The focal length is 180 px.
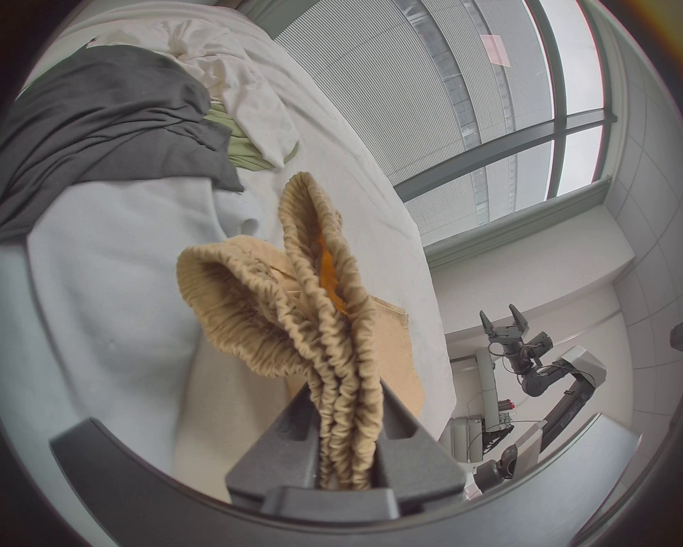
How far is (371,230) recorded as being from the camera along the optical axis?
18.00 inches

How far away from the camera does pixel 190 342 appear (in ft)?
0.322

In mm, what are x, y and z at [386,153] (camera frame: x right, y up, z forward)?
(324, 853, 1144)

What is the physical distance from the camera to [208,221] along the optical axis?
11.9 cm

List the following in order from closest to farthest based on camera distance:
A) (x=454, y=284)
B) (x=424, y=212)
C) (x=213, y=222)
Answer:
(x=213, y=222) → (x=424, y=212) → (x=454, y=284)

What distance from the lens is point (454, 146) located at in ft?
3.476

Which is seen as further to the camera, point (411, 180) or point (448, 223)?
point (448, 223)

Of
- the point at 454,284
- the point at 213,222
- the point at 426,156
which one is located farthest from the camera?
the point at 454,284

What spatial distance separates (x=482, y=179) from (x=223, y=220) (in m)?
1.806

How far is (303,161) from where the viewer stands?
11.56 inches

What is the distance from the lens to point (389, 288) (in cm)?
43.6

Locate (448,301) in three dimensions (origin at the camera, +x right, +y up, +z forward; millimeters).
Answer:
(1200, -311, 1867)

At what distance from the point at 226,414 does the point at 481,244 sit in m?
2.220

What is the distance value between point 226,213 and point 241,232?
23mm

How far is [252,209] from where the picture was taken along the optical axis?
0.500ft

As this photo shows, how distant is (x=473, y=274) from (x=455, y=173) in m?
1.158

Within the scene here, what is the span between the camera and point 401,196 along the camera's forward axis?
1.351 meters

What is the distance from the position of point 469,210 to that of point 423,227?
0.488 metres

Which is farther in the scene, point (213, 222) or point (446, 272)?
point (446, 272)

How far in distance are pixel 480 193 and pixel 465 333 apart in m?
1.531

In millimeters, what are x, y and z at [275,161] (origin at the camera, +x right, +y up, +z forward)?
(-89, 154, 221)

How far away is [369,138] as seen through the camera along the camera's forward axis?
1.051 metres

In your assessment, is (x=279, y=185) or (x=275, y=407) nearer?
(x=275, y=407)
